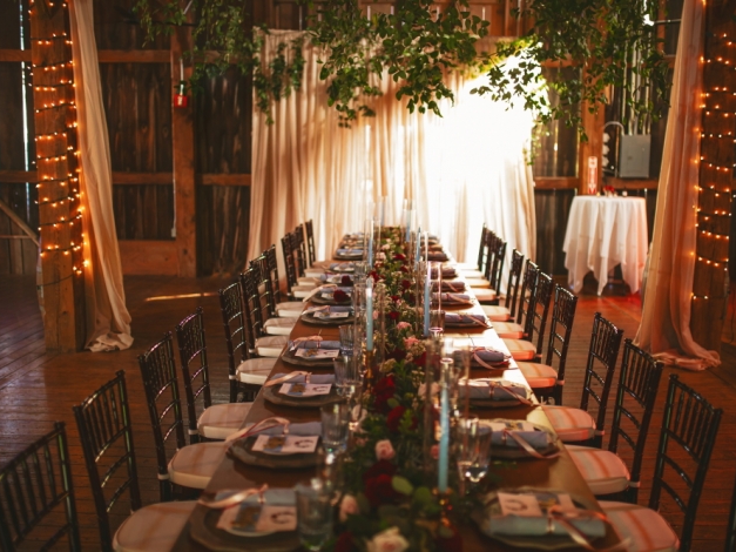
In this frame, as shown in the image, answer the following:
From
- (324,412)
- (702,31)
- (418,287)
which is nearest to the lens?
(324,412)

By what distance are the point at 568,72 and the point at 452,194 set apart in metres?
1.76

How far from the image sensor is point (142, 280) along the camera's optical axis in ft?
28.8

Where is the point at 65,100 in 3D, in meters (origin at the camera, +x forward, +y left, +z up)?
(5.69, 2.06, 1.19)

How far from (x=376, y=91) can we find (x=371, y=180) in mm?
955

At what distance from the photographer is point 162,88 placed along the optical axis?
29.0ft

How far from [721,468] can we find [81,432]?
2953mm

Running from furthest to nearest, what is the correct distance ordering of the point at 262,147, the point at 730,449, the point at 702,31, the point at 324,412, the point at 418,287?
1. the point at 262,147
2. the point at 702,31
3. the point at 730,449
4. the point at 418,287
5. the point at 324,412

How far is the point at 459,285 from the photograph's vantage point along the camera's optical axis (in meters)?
4.83

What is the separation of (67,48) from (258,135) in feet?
9.72

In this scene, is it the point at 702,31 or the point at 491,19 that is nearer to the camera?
the point at 702,31

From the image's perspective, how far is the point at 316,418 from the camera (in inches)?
97.4

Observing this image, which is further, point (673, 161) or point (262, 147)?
point (262, 147)

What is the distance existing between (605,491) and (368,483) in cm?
123

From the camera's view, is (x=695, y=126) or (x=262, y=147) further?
(x=262, y=147)

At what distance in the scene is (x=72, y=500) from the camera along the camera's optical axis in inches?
81.8

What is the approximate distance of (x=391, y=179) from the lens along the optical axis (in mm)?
8544

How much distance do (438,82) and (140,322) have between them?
3060 millimetres

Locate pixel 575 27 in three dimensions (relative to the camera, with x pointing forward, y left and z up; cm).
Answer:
(585, -146, 175)

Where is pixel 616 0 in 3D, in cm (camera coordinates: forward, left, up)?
(559, -167, 185)

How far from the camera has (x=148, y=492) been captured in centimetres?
355

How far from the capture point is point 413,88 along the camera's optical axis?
6.07 m

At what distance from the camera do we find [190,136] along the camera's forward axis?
8652 mm
